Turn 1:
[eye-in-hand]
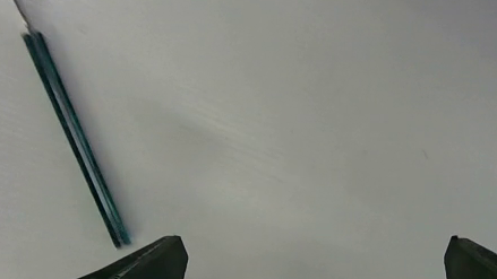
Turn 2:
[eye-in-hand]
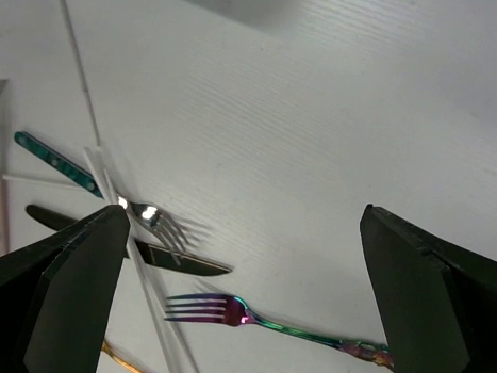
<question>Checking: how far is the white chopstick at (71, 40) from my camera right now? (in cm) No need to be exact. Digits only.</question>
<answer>38</answer>
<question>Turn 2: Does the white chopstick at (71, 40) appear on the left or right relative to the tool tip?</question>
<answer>left</answer>
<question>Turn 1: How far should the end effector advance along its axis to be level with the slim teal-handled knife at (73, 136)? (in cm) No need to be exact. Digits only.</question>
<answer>8</answer>
